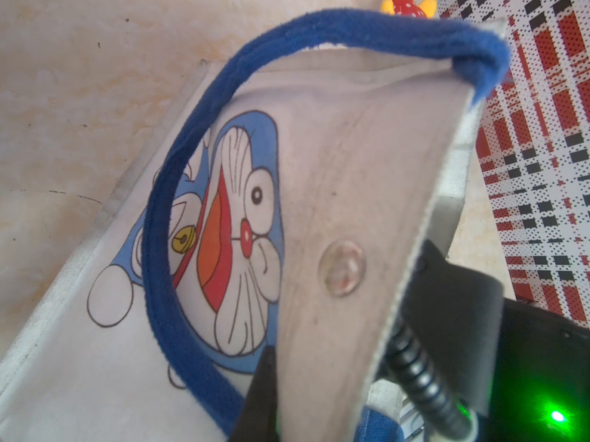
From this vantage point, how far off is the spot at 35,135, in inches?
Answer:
9.7 inches
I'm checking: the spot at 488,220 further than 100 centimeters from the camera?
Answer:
No
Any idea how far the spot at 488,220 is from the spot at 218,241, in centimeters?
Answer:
65.1 centimeters
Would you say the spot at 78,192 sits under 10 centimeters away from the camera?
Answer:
No
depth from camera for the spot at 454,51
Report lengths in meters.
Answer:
0.068 meters
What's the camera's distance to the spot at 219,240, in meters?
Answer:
0.138 meters
